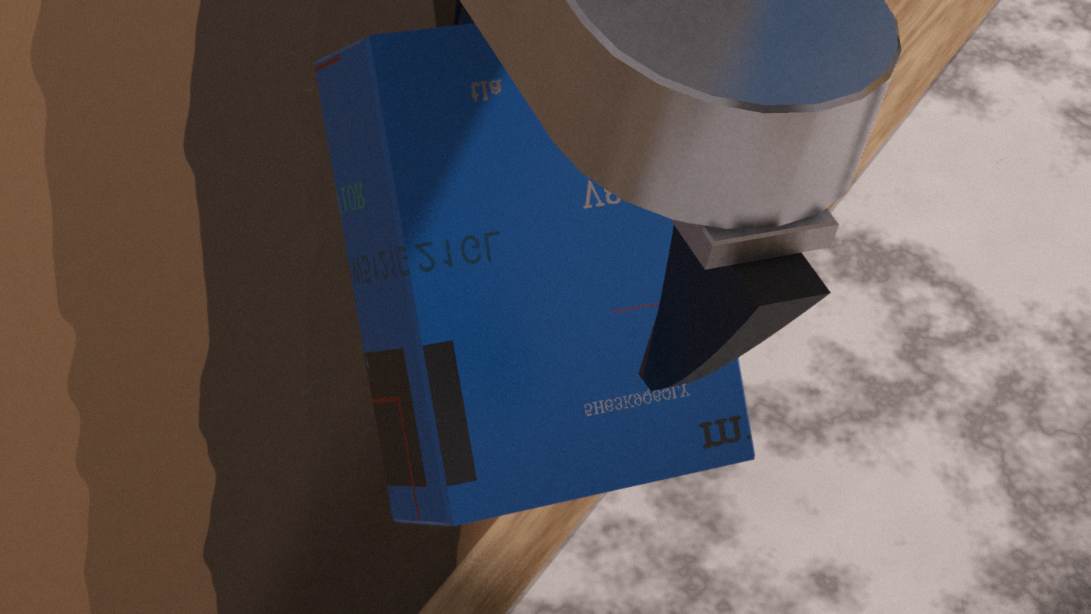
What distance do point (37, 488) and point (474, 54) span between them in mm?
782

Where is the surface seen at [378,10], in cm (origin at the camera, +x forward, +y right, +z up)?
(123.4, -9.4, 16.6)

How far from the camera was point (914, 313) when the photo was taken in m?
0.766

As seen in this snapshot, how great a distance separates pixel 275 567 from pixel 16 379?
0.434m

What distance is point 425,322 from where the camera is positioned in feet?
1.322

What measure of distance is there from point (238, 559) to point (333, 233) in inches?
9.40

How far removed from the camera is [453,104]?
0.408 metres

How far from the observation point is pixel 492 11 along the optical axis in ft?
1.196

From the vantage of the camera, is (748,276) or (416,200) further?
(416,200)

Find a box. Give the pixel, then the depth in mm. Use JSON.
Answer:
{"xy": [501, 294], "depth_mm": 410}

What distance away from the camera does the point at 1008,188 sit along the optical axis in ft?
2.673

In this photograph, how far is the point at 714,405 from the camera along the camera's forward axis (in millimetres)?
428

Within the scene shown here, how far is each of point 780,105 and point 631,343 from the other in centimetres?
10.0

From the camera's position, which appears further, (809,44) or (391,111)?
(391,111)

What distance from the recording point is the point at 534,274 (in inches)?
16.25

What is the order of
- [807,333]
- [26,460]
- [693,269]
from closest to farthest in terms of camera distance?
[693,269] → [807,333] → [26,460]

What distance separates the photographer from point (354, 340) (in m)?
1.417

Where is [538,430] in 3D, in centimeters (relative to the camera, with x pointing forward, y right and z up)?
(41.1, -0.1, -2.3)
